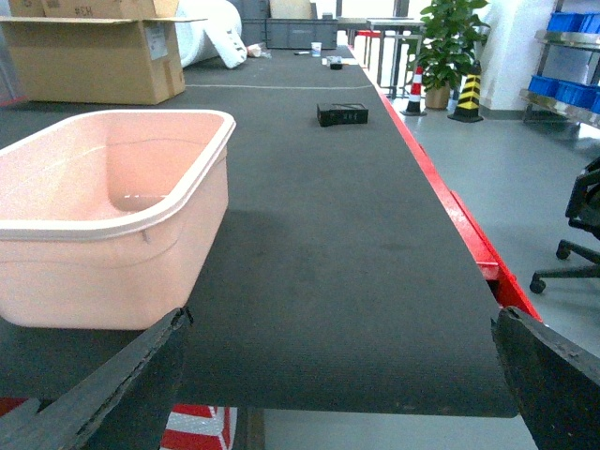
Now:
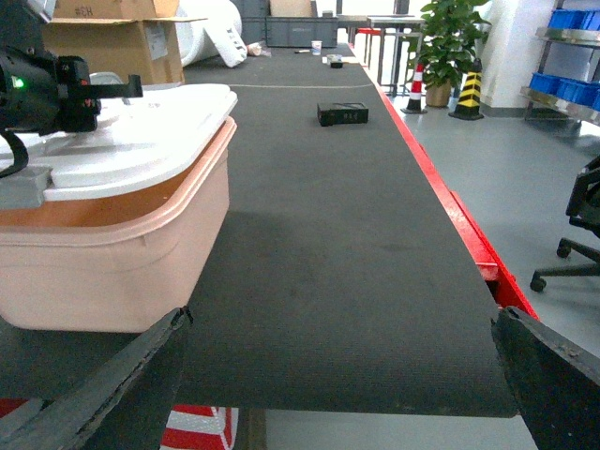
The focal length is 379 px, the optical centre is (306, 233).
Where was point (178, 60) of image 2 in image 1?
[178, 61]
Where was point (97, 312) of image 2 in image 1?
[95, 310]
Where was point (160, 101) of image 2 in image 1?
moved
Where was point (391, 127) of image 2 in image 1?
[391, 127]
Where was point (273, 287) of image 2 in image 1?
[273, 286]
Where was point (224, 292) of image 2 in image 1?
[224, 291]
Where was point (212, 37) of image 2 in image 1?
[212, 38]
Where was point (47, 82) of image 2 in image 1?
moved
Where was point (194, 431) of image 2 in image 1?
[192, 432]
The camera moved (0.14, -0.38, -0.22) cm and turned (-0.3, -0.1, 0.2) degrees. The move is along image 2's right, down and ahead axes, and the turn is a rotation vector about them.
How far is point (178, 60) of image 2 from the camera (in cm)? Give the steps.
In image 1: (178, 61)
Lens distortion: small
With the camera's turn undone = (178, 61) rotated by (0.3, 0.1, -0.2) degrees = (178, 59)
Parallax in y = 59 − 60 = -1 px, too small to triangulate
Estimated depth ≈ 138.8 cm
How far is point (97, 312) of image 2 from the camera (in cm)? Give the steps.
In image 1: (95, 310)
Lens distortion: small
With the camera's turn undone = (95, 310) rotated by (0.3, 0.1, -0.2) degrees = (96, 309)
Parallax in y = 309 − 312 = -3 px, too small to triangulate
Estimated depth ≈ 35.4 cm
